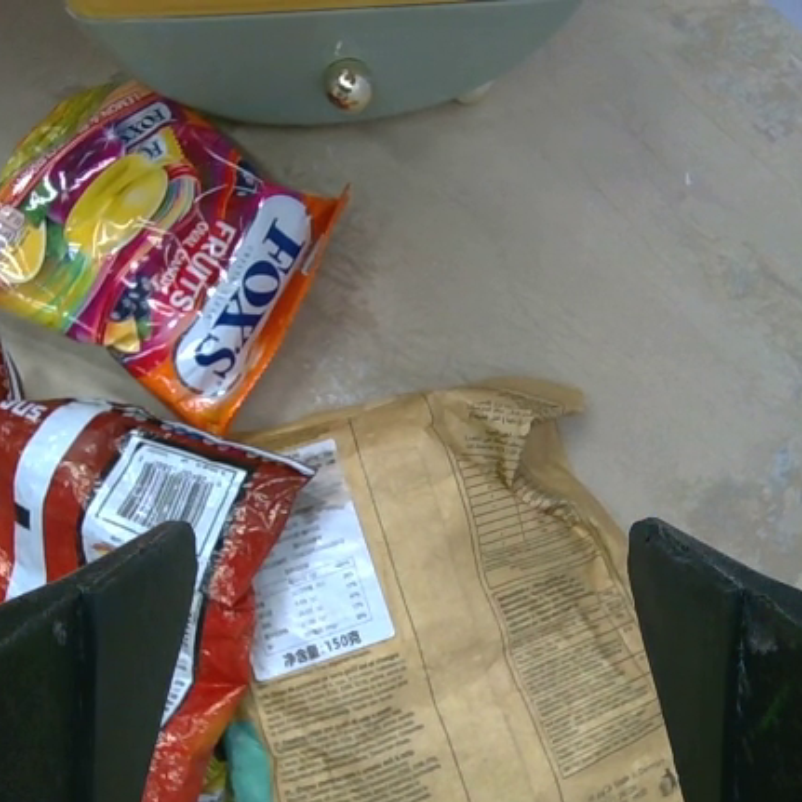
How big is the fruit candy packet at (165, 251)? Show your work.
Physical size ≈ 14.5 cm
Edge pixels: (8, 164), (289, 321)
Size in the image = √((289 - 8)² + (321 - 164)²) = 322 px
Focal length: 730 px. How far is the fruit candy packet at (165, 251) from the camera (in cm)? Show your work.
Distance = focal length × physical size / size in the image = 730 × 14.5 / 322 = 32.9 cm
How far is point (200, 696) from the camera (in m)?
0.283
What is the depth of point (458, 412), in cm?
33.0
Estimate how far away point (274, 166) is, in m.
0.381
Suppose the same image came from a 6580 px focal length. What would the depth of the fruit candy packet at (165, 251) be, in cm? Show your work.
Distance = focal length × physical size / size in the image = 6580 × 14.5 / 322 = 296.3 cm
